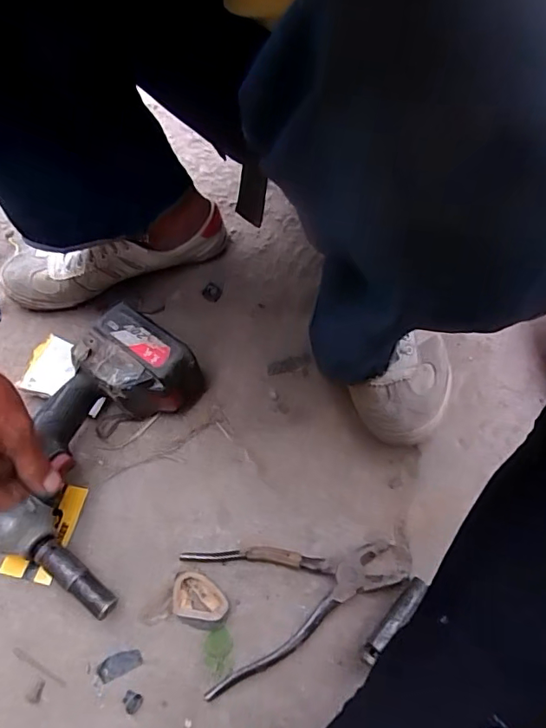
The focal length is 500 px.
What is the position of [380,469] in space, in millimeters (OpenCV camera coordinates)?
(107, 104, 495)

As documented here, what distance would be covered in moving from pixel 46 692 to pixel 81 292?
0.393 meters

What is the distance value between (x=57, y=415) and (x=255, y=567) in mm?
233

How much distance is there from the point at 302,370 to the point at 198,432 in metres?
0.132

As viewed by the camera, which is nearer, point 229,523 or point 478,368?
point 229,523

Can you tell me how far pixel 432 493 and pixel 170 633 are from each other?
0.267 m

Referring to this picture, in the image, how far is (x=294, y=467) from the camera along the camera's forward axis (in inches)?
19.57

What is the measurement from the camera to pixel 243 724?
391mm

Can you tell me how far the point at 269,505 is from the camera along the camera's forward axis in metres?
0.477

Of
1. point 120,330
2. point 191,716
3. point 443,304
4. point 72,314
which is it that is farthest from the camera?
point 72,314

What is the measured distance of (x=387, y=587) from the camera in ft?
1.436

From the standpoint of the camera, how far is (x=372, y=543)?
0.449 m

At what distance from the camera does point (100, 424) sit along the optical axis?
1.690ft

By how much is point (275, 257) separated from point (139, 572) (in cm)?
39.0

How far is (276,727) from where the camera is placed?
391 mm

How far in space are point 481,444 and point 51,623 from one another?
426mm

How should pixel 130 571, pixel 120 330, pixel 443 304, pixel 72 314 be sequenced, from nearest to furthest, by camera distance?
pixel 443 304
pixel 130 571
pixel 120 330
pixel 72 314

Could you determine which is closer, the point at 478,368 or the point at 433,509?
the point at 433,509

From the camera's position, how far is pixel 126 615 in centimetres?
42.8

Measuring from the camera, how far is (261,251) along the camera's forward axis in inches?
25.08

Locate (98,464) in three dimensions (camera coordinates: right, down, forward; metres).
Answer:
(-0.174, 0.100, 0.497)

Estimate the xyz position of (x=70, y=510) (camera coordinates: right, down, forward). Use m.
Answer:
(-0.191, 0.139, 0.473)

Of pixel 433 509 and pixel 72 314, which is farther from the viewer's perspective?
pixel 72 314
